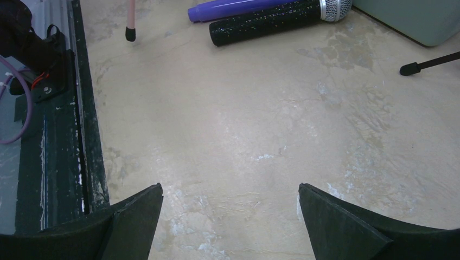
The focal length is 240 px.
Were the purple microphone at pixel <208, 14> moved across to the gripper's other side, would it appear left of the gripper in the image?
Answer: no
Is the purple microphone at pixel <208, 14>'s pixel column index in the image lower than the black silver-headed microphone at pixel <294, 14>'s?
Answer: yes
